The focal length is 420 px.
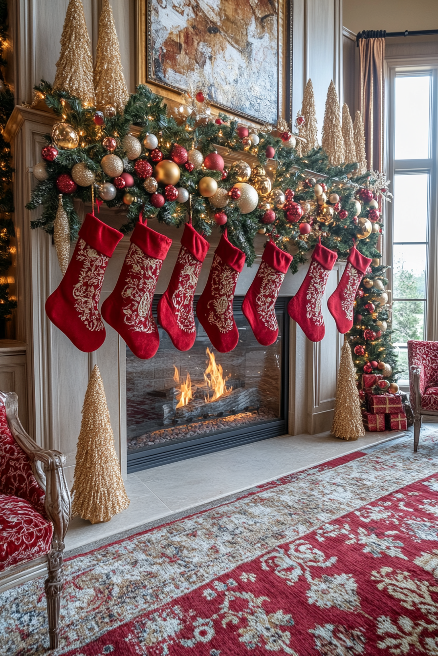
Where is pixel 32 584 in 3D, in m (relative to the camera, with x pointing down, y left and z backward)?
(1.05, 0.76, -1.71)

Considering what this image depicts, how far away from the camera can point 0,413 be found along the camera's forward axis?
167 centimetres

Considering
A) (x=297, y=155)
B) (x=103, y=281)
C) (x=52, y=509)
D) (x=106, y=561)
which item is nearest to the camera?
(x=52, y=509)

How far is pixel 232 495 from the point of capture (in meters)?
2.48

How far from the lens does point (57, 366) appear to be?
219cm

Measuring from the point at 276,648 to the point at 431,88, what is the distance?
522 cm

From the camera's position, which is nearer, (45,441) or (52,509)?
(52,509)

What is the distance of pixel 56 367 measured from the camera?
85.8 inches

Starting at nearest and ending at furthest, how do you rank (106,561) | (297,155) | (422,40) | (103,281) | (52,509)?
1. (52,509)
2. (106,561)
3. (103,281)
4. (297,155)
5. (422,40)

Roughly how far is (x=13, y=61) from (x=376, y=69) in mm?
3673

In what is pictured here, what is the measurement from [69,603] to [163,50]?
2.94 meters

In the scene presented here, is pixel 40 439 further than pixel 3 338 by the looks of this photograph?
No

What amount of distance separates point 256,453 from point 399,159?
3560 millimetres

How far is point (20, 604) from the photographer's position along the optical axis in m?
1.60

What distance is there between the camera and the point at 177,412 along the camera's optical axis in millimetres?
3102

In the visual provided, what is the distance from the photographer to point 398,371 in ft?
12.5

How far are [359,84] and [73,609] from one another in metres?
4.99

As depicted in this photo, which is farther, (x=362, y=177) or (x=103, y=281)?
(x=362, y=177)

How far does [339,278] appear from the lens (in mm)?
3709

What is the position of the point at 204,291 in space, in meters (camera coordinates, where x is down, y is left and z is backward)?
(-0.22, 0.09, -2.58)

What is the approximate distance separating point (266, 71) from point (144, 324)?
227cm

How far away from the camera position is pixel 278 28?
10.5 ft

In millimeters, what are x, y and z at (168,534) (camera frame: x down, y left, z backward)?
(1023, 250, -2061)
